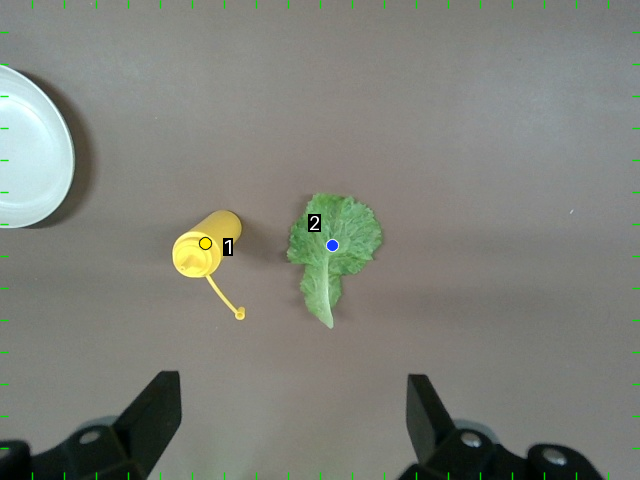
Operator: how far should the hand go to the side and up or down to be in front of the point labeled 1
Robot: Adjust 0.10 metres left and 0.03 metres up.
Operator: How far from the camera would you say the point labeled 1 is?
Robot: It's about 0.38 metres away.
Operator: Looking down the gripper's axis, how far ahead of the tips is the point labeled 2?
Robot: 0.34 metres ahead.
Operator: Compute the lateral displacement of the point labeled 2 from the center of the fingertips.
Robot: I'd say 0.03 metres right.
